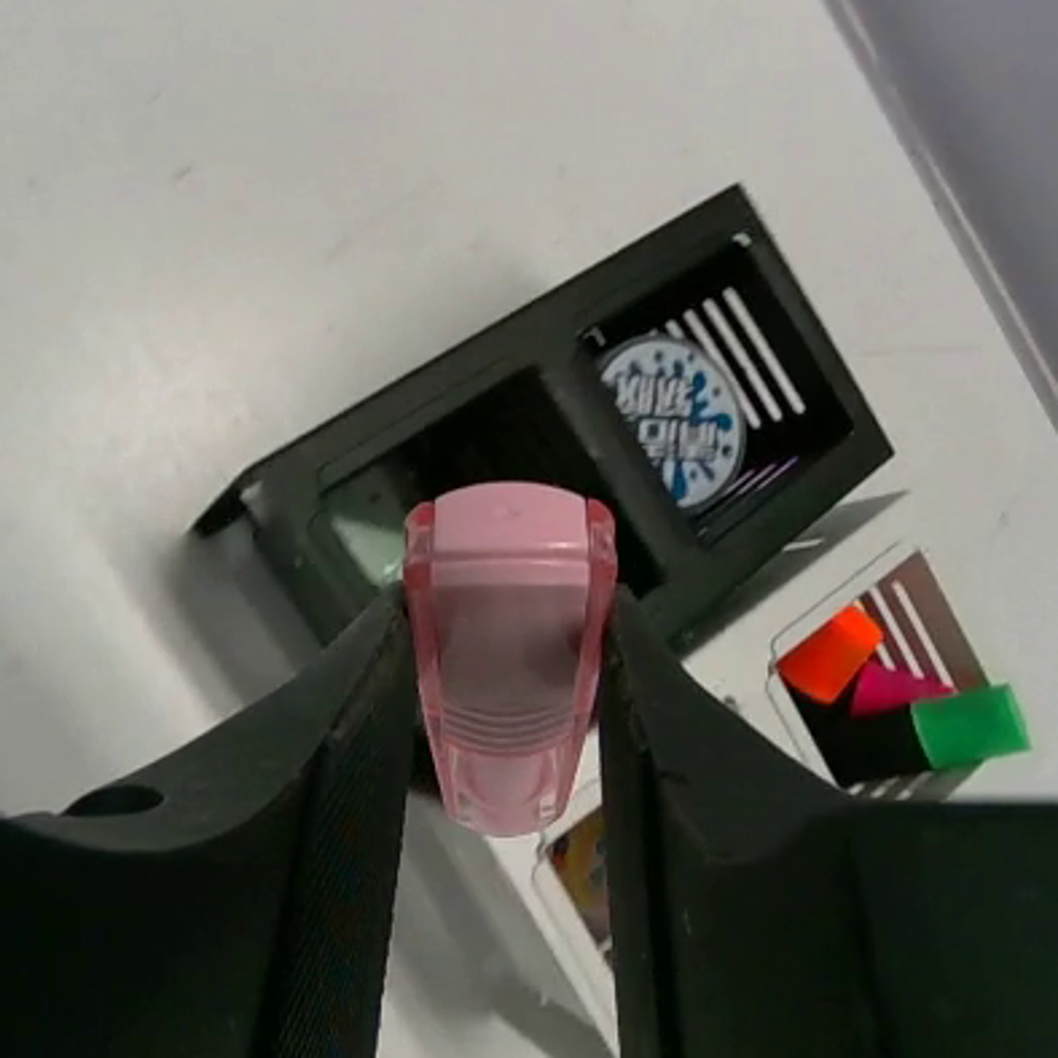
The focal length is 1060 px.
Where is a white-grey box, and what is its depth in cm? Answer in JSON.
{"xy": [914, 613], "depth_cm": 36.9}
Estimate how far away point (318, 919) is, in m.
0.084
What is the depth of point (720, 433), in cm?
37.0
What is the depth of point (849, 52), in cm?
56.4
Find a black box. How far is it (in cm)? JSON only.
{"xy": [796, 519], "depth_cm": 33.8}
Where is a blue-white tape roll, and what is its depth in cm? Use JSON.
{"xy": [680, 412], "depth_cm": 36.5}
